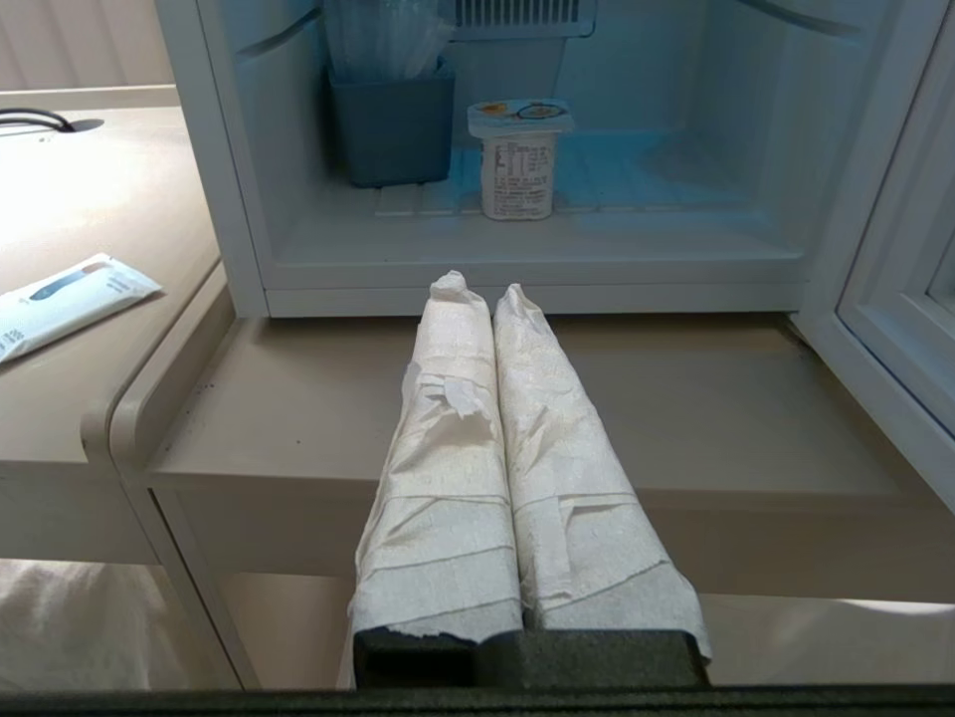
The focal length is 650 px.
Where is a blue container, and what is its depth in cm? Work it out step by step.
Position in the image: (393, 116)
Edges: (337, 130), (452, 118)
Size in the image = √((452 − 337)² + (130 − 118)²) = 116 px
True size ≈ 8.1 cm
Distance from the camera = focal length × true size / size in the image = 650 × 8.1 / 116 = 45.4 cm
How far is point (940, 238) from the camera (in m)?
0.286
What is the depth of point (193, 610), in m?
0.456
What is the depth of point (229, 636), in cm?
47.4
